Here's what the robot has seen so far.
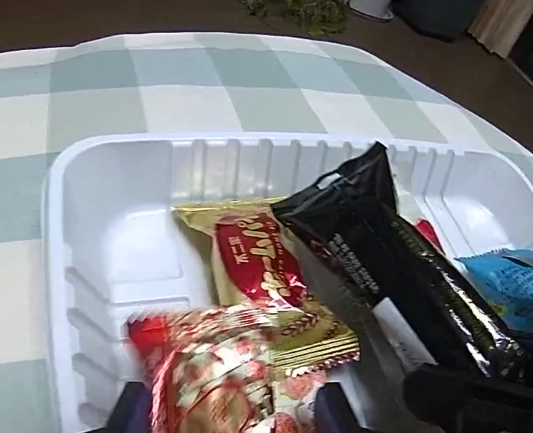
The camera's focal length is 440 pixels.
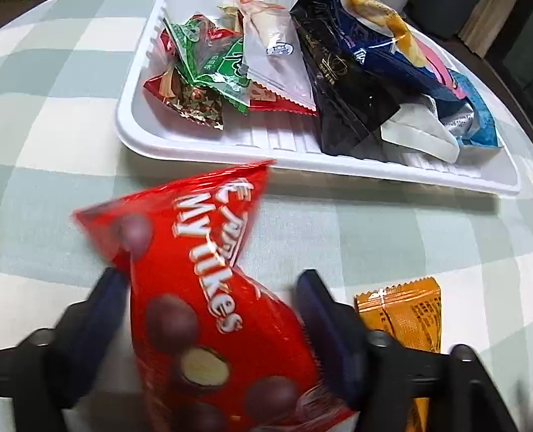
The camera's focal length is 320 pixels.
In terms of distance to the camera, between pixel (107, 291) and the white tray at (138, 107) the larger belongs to the white tray at (138, 107).
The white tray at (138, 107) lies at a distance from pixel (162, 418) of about one hundred thirty-five millimetres.
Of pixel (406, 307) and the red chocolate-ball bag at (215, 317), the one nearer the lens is the red chocolate-ball bag at (215, 317).
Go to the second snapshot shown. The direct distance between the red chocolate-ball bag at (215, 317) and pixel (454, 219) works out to one hundred eighty-one millimetres.
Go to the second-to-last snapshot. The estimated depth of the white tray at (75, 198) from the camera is one hundred seventy millimetres.
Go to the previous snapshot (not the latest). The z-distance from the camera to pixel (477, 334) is one hundred thirty-seven millimetres.
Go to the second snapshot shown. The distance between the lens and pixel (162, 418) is eighty-eight millimetres.
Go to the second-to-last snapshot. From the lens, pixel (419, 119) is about three hundred thirty-two millimetres away.
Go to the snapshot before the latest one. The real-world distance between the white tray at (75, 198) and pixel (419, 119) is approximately two hundred sixty-six millimetres.
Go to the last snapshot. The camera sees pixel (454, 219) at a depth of one hundred ninety-five millimetres.
